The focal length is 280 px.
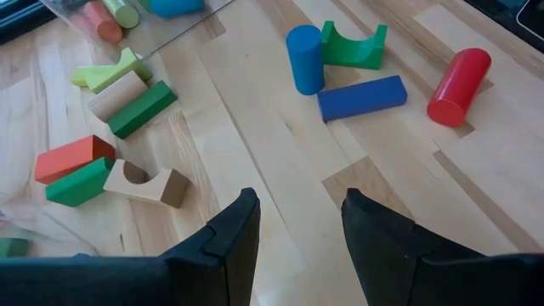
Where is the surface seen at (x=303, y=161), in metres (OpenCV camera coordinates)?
(0.025, 0.005, 0.244)

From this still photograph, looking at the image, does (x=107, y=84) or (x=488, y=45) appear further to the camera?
(x=107, y=84)

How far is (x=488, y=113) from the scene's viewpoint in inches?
9.06

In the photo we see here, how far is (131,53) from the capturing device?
12.13 inches

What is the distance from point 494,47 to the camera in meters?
0.256

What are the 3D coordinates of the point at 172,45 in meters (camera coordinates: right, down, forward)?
(-0.130, -0.140, 0.347)

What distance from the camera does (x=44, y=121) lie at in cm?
33.2

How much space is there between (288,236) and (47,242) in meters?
0.232

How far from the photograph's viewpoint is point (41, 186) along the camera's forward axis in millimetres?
290

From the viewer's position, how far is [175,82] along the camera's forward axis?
0.318 metres

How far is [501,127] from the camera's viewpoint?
223mm

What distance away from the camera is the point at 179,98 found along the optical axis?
30.6cm

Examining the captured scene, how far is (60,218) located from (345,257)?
272 millimetres

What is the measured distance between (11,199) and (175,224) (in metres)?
0.199

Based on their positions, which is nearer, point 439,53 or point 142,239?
point 142,239

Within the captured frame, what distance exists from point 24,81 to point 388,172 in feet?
1.567

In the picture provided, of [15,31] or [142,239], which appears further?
[15,31]

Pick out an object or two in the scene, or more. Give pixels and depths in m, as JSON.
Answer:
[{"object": "blue bar", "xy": [362, 98], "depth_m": 0.243}, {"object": "green arch", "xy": [353, 47], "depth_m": 0.276}, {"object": "red cylinder", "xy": [459, 87], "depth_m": 0.216}, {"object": "blue cylinder", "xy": [304, 58], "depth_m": 0.228}]
